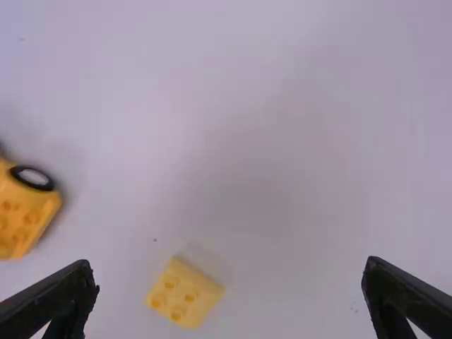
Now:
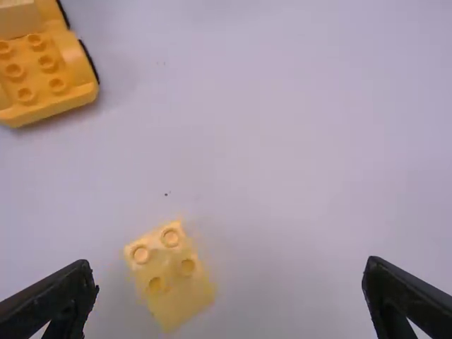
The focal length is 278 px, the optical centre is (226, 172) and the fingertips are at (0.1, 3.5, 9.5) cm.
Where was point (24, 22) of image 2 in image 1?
out of view
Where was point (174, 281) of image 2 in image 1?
[187, 307]
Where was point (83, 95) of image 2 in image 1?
[51, 211]
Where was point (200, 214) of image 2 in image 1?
[186, 242]
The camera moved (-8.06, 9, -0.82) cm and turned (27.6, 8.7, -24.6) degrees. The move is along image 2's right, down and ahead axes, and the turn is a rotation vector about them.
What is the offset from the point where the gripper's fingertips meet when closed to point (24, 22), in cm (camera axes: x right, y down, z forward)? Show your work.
Same point in image 1: out of view, so can't triangulate
Depth ≈ 15.0 cm
Right of the camera ≈ -11.1 cm
Down from the camera ≈ -8.2 cm
Offset = (right, down, depth) - fingertips = (-11.1, -8.2, 15.0) - (0.1, 3.5, 9.5) = (-11.2, -11.7, 5.5) cm
Between the fingers? no
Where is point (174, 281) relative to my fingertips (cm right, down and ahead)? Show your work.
Same point in image 1: (187, 307)
Lens distortion: small
With the camera's turn undone = (187, 307) rotated by (-27.6, -8.7, 24.6) degrees = (-10, 495)
Parallax in y = 495 - 281 = 214 px
Pixels from centre = 495 - 172 = 323 px
Depth = (focal length * move down - pixels from centre * move ahead) / parallax = (278 * 9 - 323 * (-0.82)) / 214 = (2502 - (-264.86)) / 214 = 2766.86 / 214 = 12.9 cm
Right of the camera = (x - centre x) * depth / focal length = (174 - 226) * 12.9 / 278 = -2.4 cm
Down from the camera = (y - centre y) * depth / focal length = (281 - 172) * 12.9 / 278 = 5.1 cm
Offset = (right, down, depth) - fingertips = (-2.4, 5.1, 12.9) - (0.1, 3.5, 9.5) = (-2.5, 1.6, 3.4) cm
Between the fingers? no
